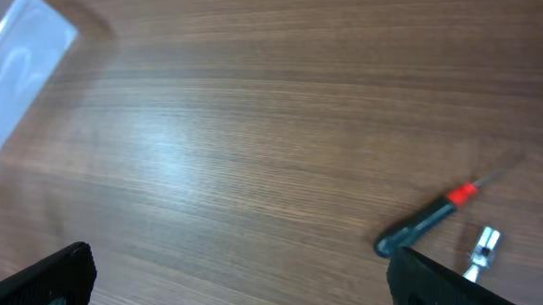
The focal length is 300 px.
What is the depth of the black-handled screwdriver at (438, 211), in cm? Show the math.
Physical size: about 12.8 cm
Endpoints: (376, 250), (500, 174)
Size in pixels = sqrt((500 - 376)^2 + (250 - 174)^2) = 145 px
Depth = focal length * physical size / size in pixels = 300 * 12.8 / 145 = 26.5 cm
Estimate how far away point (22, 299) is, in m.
0.065
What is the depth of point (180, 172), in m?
0.366
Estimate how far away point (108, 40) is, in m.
0.462
